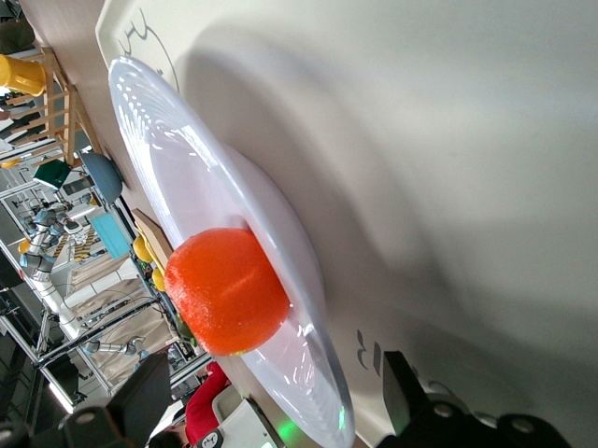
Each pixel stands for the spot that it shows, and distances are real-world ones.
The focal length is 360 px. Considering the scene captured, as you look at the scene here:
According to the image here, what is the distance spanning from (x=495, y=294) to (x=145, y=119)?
0.191m

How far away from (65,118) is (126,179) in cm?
22.7

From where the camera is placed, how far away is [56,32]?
60.1 cm

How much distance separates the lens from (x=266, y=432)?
0.784m

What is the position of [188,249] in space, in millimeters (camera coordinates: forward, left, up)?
(192, 60, -13)

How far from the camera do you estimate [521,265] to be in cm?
8.3

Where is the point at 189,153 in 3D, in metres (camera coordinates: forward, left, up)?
(0.219, 0.068, 0.044)

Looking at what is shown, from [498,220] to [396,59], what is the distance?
0.146ft

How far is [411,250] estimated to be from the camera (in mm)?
114

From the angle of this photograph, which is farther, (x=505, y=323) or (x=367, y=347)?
(x=367, y=347)

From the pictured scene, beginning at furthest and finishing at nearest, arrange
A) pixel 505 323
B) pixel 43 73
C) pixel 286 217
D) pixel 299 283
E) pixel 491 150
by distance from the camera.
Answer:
1. pixel 43 73
2. pixel 286 217
3. pixel 299 283
4. pixel 505 323
5. pixel 491 150

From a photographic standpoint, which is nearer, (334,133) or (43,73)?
(334,133)

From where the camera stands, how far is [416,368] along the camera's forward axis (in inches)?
5.74

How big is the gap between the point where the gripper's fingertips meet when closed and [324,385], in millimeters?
27

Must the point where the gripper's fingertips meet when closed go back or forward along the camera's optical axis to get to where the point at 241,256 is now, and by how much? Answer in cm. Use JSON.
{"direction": "forward", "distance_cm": 2.1}

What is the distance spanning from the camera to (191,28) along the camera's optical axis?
168mm

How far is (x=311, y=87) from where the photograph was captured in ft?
0.384

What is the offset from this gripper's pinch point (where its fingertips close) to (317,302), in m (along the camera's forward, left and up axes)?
(0.004, -0.018, 0.024)

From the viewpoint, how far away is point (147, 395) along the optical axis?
0.126m

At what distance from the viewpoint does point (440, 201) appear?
9.5 centimetres

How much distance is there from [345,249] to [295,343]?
0.328ft

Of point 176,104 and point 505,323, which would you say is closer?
point 505,323

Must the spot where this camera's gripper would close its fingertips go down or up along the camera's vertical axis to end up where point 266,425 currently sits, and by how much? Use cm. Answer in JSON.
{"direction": "down", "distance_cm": 38.2}

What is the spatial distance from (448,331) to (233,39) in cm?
13.5

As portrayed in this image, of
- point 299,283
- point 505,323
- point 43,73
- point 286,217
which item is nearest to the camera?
point 505,323

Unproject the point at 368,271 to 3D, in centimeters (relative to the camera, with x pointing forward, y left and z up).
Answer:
(14.2, -2.6, -1.8)

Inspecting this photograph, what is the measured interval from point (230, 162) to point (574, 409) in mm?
114
